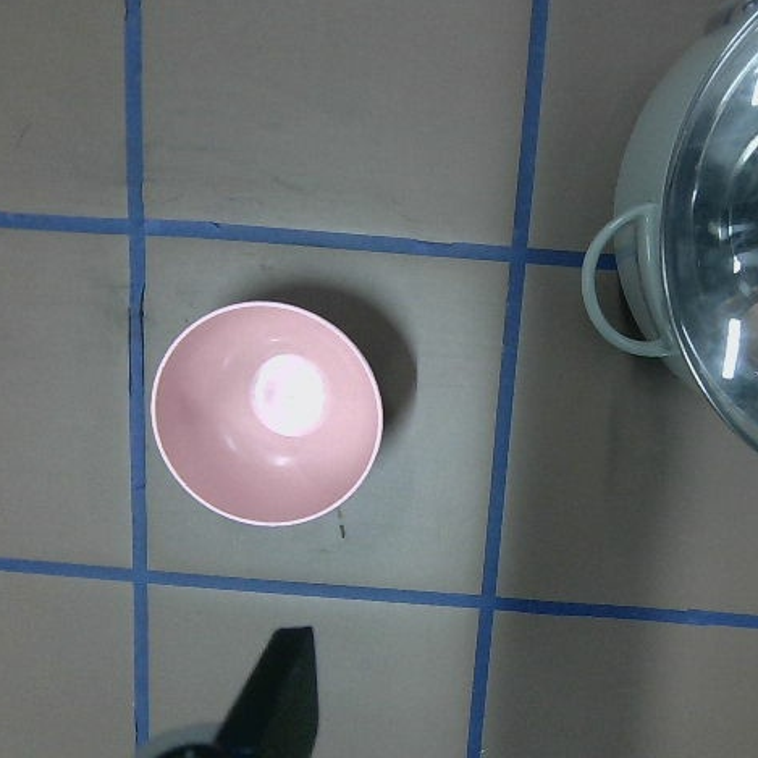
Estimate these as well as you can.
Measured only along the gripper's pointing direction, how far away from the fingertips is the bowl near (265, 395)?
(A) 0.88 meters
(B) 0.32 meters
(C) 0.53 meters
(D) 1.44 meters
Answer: (B)
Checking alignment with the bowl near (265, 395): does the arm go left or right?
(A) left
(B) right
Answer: (A)
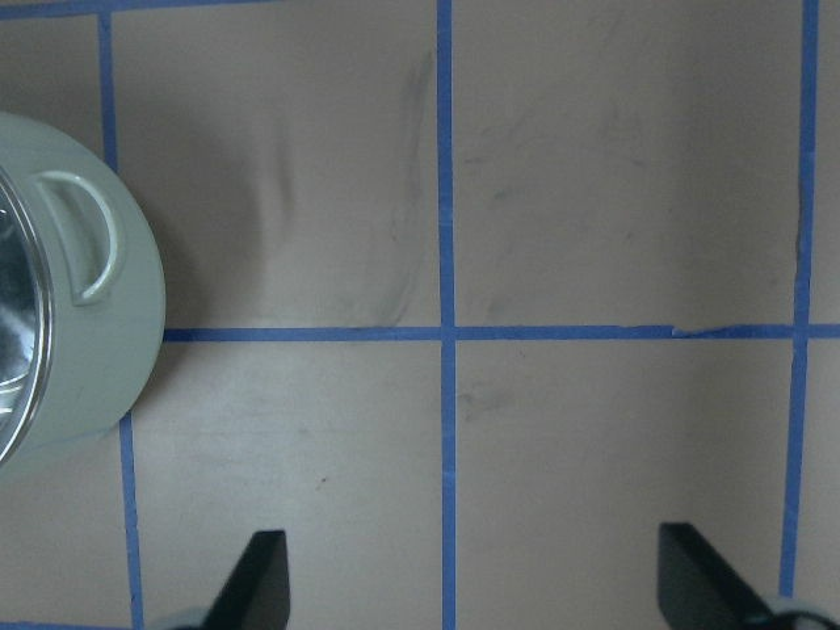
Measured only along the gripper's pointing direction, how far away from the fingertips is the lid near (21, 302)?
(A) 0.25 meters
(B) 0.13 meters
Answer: (A)
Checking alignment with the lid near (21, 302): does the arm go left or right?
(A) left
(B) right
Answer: (A)
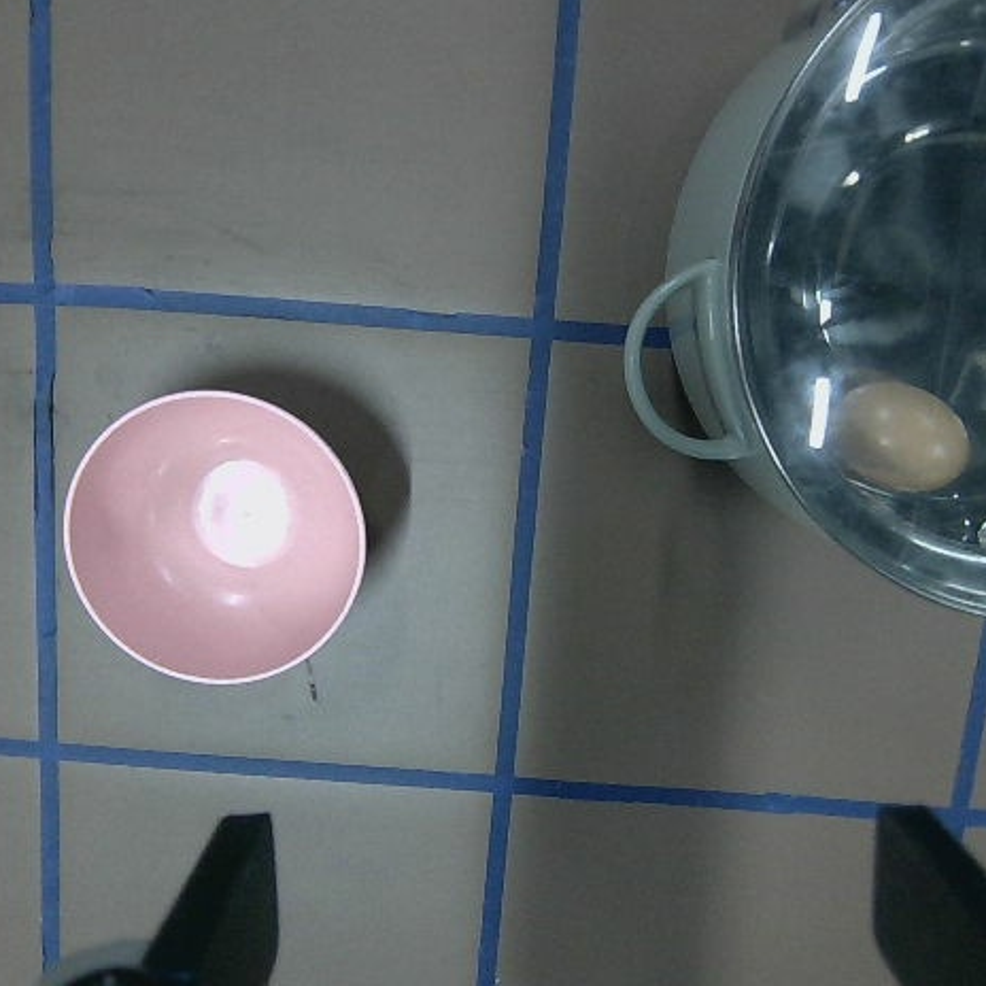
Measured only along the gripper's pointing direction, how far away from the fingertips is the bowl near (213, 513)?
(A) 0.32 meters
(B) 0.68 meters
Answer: (A)
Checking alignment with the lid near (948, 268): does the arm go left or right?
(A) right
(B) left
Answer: (A)
